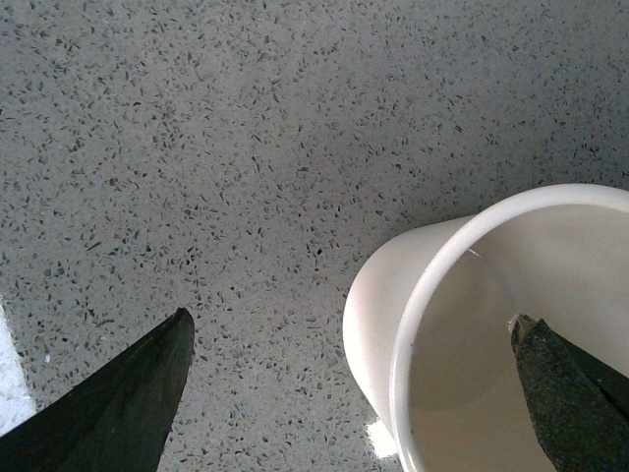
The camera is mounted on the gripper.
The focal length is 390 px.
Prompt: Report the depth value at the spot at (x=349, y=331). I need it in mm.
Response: 144

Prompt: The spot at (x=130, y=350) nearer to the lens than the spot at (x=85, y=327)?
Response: yes

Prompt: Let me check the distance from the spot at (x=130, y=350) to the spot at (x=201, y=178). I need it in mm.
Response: 96

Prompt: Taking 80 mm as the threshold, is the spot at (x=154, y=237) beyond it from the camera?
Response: yes

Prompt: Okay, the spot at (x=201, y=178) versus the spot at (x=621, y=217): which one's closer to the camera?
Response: spot at (x=621, y=217)

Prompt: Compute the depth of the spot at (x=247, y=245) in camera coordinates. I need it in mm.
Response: 164

